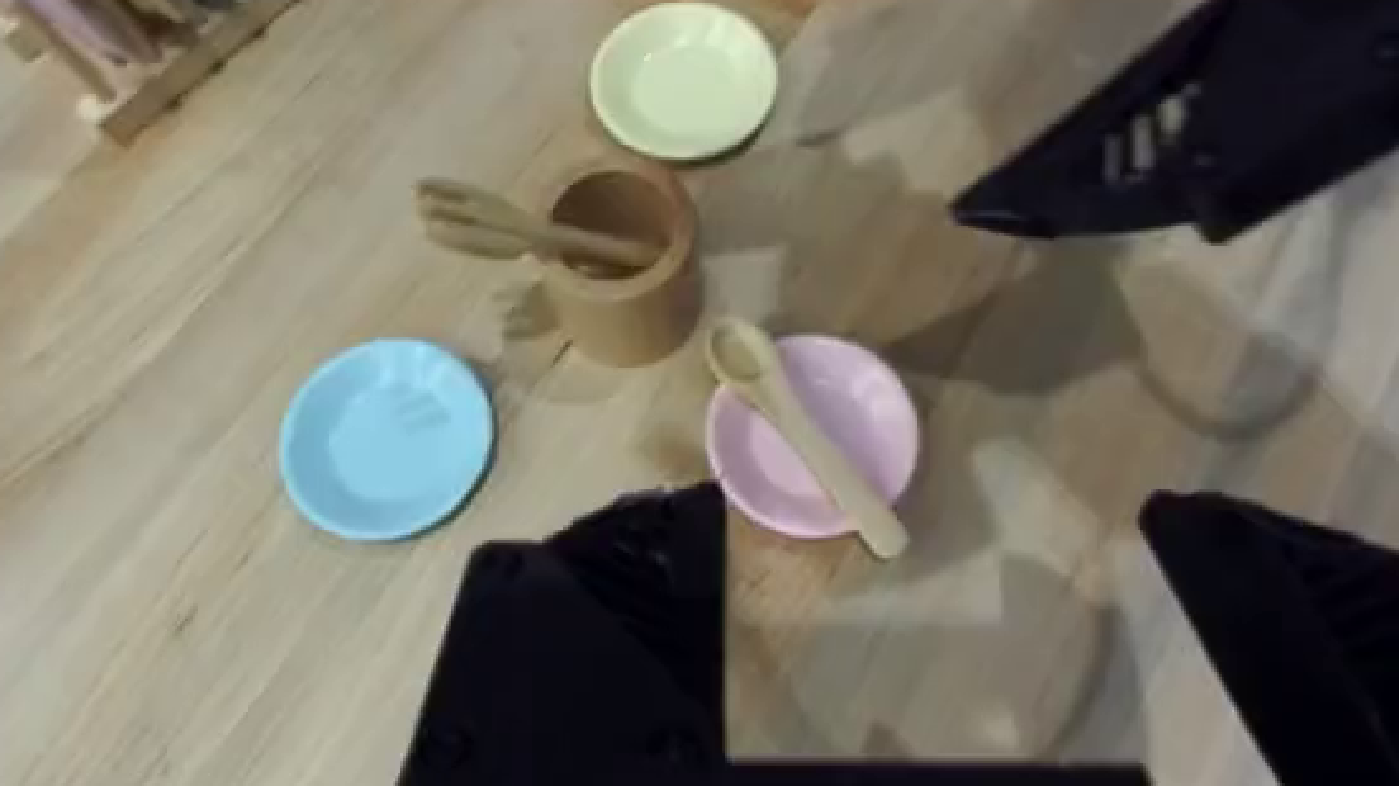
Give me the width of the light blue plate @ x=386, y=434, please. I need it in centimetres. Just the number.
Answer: 8.0
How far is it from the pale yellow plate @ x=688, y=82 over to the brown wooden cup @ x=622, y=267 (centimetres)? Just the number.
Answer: 10.9
